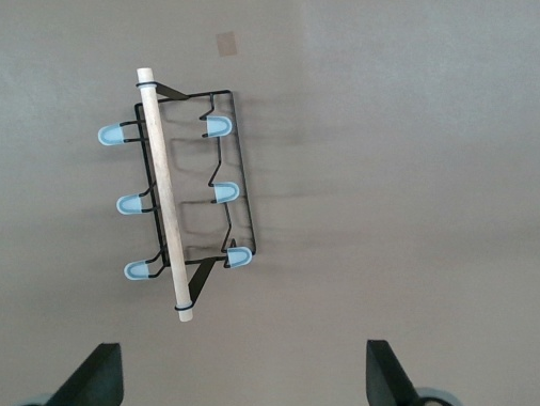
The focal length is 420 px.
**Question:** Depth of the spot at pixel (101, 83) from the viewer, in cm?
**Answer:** About 54.7 cm.

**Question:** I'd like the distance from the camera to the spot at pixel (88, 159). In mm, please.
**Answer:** About 565 mm.

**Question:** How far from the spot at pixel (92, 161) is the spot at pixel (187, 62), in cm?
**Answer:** About 18.8 cm.

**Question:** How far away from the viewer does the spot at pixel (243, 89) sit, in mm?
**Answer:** About 548 mm.

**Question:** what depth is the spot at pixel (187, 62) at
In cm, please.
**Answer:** About 54.2 cm.

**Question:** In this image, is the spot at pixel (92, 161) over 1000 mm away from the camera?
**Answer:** No.

